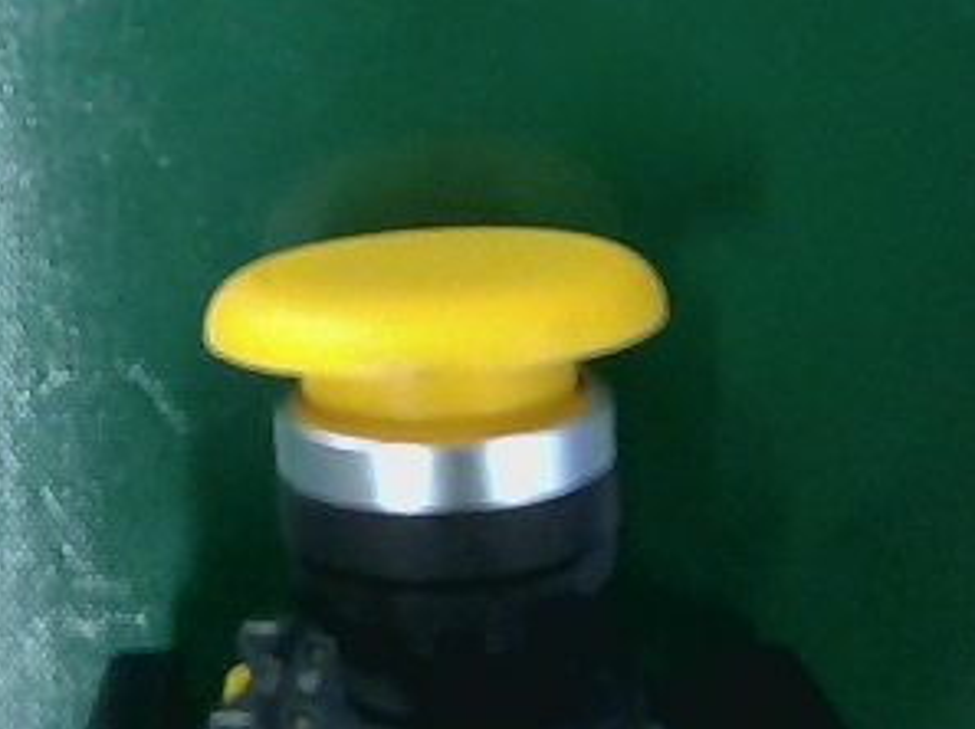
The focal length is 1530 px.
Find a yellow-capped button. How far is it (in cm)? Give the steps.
Location: (441, 336)
Edges: (205, 334), (651, 334)
Apparent size = 651 - 205 = 446 px
Real size ≈ 4.0 cm
Depth = focal length * real size / apparent size = 1530 * 4.0 / 446 = 13.7 cm
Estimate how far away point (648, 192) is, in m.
0.15
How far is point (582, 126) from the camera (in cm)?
15.1
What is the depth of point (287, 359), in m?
0.13
